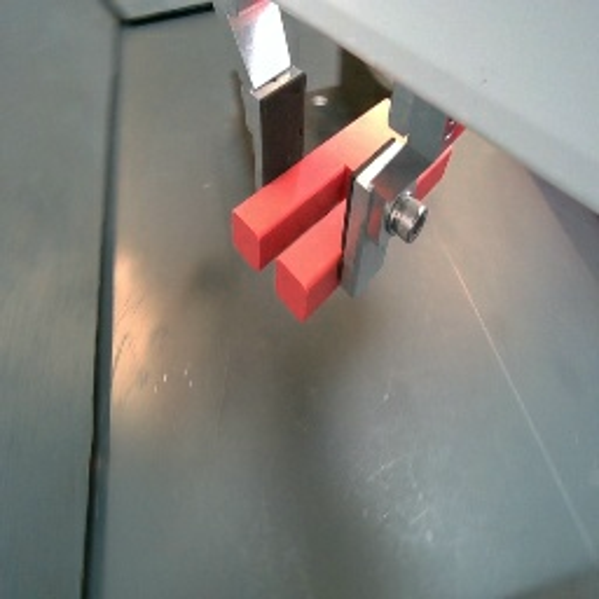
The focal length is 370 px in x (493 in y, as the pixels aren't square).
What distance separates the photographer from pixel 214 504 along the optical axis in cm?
20.0

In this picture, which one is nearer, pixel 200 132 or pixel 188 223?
pixel 188 223

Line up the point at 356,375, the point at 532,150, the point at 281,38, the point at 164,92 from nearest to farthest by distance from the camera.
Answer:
the point at 532,150
the point at 281,38
the point at 356,375
the point at 164,92

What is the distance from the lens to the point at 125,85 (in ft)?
1.255

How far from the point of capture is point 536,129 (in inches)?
2.30

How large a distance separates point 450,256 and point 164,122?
27.4 centimetres

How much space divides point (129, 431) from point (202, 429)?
0.044m

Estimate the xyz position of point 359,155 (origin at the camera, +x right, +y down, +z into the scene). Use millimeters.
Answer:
(30, -49, 163)

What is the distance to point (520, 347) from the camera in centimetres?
23.3

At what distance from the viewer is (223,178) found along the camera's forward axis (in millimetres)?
313

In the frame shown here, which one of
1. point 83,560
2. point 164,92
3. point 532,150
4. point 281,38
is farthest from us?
point 164,92

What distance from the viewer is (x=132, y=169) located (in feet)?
1.062

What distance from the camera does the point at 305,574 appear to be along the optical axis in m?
0.184

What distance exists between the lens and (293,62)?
38.8 centimetres

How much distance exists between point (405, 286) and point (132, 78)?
0.330m

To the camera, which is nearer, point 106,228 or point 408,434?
point 408,434

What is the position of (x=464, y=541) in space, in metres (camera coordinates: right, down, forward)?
(0.088, 0.093, 0.187)

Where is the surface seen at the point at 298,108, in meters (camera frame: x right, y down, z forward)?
(0.002, -0.056, 0.142)

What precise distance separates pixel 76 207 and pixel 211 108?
15.0 centimetres

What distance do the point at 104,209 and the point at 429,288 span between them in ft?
0.830

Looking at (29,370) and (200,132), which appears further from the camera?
(200,132)

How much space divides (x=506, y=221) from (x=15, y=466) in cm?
33.6

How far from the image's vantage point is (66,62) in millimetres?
337
